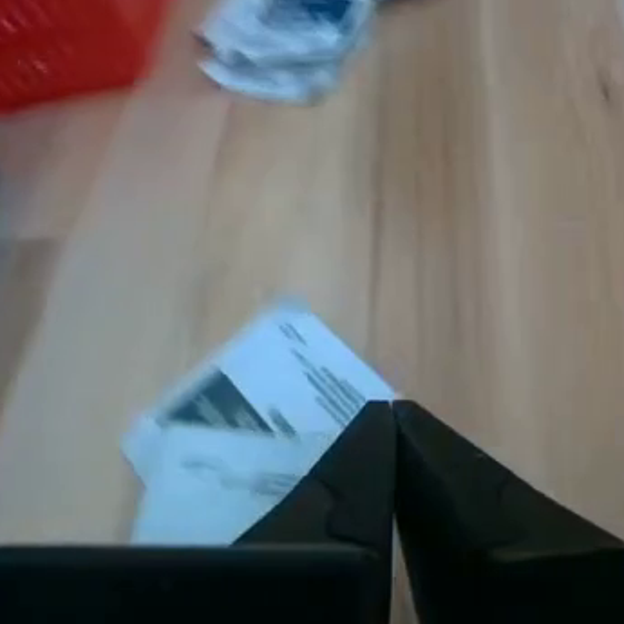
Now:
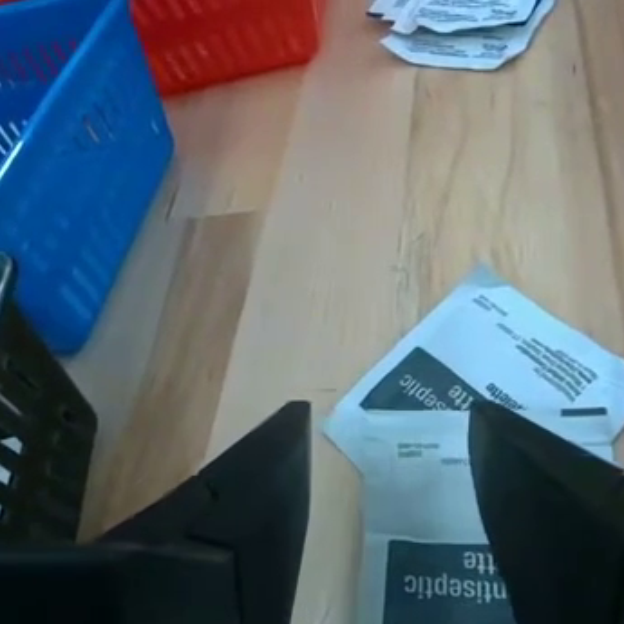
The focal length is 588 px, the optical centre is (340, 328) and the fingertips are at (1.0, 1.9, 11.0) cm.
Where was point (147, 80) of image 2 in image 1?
out of view
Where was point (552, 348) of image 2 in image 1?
[338, 377]
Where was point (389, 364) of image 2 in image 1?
[189, 384]
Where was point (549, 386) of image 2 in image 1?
[326, 414]
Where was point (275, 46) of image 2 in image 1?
[101, 66]
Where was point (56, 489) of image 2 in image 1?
out of view
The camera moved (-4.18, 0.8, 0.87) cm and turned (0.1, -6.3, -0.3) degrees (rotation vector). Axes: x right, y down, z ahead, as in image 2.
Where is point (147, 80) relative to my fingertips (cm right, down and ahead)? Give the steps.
Match in image 1: out of view, so can't triangulate
Estimated depth ≈ 19.8 cm
Right of the camera = (x - centre x) * depth / focal length = (147 - 340) * 19.8 / 588 = -6.5 cm
Down from the camera = (y - centre y) * depth / focal length = (80 - 328) * 19.8 / 588 = -8.4 cm
Offset = (right, down, depth) - fingertips = (-6.5, -8.4, 19.8) - (1.0, 1.9, 11.0) = (-7.5, -10.3, 8.8) cm
If I closed now, would that point be between the fingertips? no
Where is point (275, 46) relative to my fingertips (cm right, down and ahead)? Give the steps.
Match in image 1: (101, 66)
Lens distortion: small
Without the rotation = (101, 66) rotated by (-0.1, 6.3, 0.3) degrees = (175, 76)
Disparity in x = 175 - 275 = -100 px
Pixels from centre = 175 - 340 = -165 px
Depth = (focal length * move right - pixels from centre * move ahead) / disparity = (588 * (-4.18) - (-165) * 0.87) / (-100) = (-2457.84 - (-143.55)) / (-100) = -2314.29 / (-100) = 23.1 cm
Right of the camera = (x - centre x) * depth / focal length = (275 - 340) * 23.1 / 588 = -2.6 cm
Down from the camera = (y - centre y) * depth / focal length = (46 - 328) * 23.1 / 588 = -11.1 cm
Offset = (right, down, depth) - fingertips = (-2.6, -11.1, 23.1) - (1.0, 1.9, 11.0) = (-3.6, -13.0, 12.1) cm
If I closed now, would that point be between the fingertips? no
